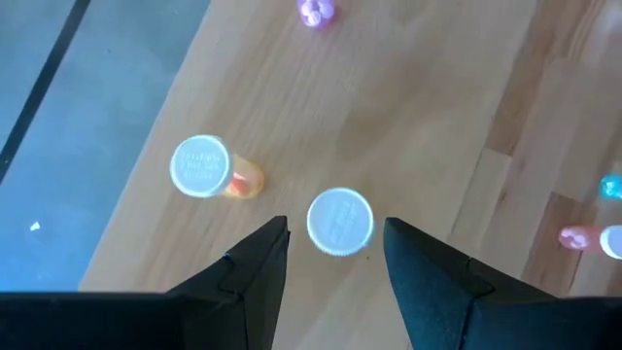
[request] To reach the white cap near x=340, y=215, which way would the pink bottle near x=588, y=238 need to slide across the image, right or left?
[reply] left
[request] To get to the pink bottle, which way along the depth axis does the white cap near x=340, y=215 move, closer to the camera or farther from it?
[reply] farther
